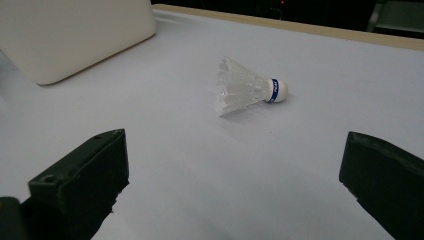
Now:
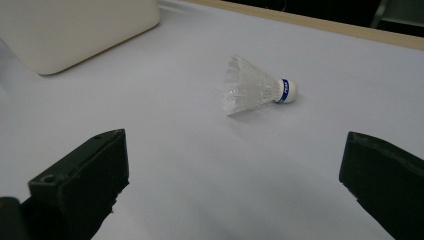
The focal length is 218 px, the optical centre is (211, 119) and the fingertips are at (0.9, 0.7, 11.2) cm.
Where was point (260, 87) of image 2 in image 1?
[250, 87]
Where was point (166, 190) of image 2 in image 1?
[163, 191]
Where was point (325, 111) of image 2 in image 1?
[317, 110]
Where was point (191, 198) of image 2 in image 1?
[187, 199]
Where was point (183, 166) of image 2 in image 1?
[178, 167]
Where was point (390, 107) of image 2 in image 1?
[383, 105]
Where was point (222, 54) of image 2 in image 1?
[215, 59]
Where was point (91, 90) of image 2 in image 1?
[88, 97]
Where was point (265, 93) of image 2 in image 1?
[255, 93]
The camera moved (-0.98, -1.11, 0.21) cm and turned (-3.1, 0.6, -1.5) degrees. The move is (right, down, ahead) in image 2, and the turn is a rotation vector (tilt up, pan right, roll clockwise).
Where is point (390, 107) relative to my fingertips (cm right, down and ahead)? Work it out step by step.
Same point in image 1: (383, 105)
Lens distortion: small
Without the rotation = (383, 105) rotated by (3.1, -0.6, 1.5) degrees = (381, 98)
Shift in x = 381 - 390 = -9 px, too small to triangulate
Estimated depth ≈ 21.9 cm
Right of the camera ≈ 18.2 cm
Down from the camera ≈ -1.3 cm
Offset = (right, down, depth) - fingertips = (18.2, -1.3, 21.9) - (0.9, 0.7, 11.2) = (17.3, -2.0, 10.7) cm
Would closing now pinch that exact spot? no
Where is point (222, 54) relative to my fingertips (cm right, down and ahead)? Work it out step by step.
Same point in image 1: (215, 59)
Lens distortion: small
Without the rotation = (215, 59) rotated by (3.1, -0.6, 1.5) degrees = (215, 46)
Shift in y = 46 - 54 = -8 px, too small to triangulate
Estimated depth ≈ 32.8 cm
Right of the camera = (x - centre x) × depth / focal length = (222 - 211) × 32.8 / 218 = 1.7 cm
Down from the camera = (y - centre y) × depth / focal length = (54 - 119) × 32.8 / 218 = -9.8 cm
Offset = (right, down, depth) - fingertips = (1.7, -9.8, 32.8) - (0.9, 0.7, 11.2) = (0.8, -10.5, 21.6) cm
Would closing now pinch that exact spot? no
